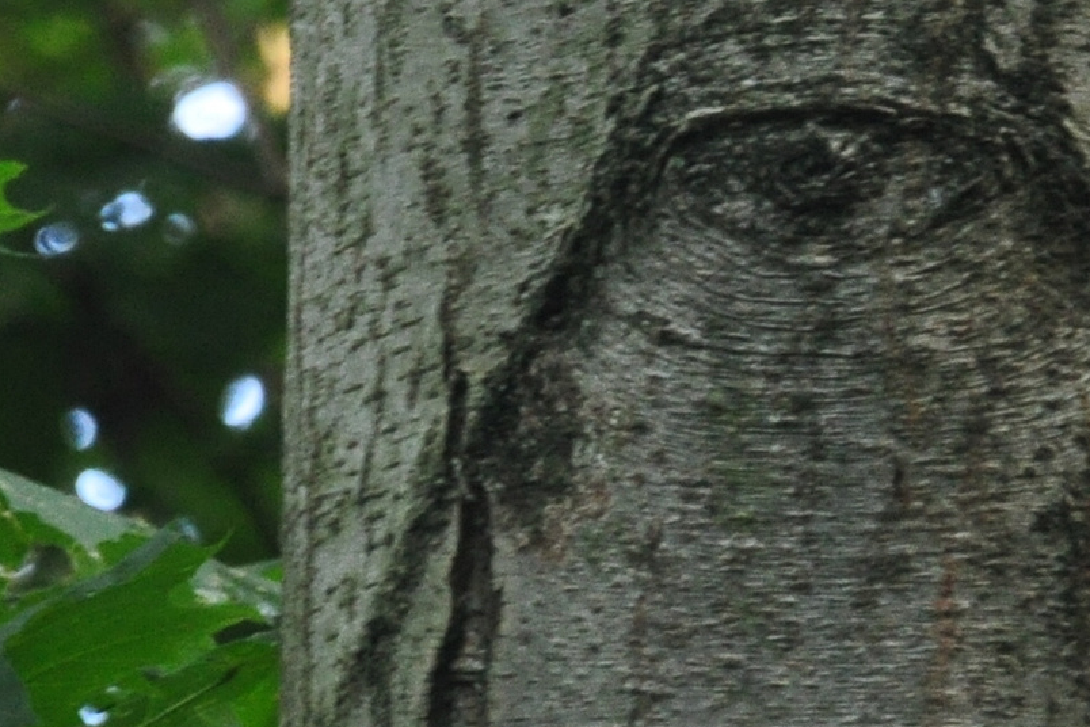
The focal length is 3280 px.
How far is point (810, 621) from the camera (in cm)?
88.5
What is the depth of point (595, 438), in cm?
91.0
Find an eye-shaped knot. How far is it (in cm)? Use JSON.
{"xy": [831, 178], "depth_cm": 90.8}
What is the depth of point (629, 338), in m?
0.915
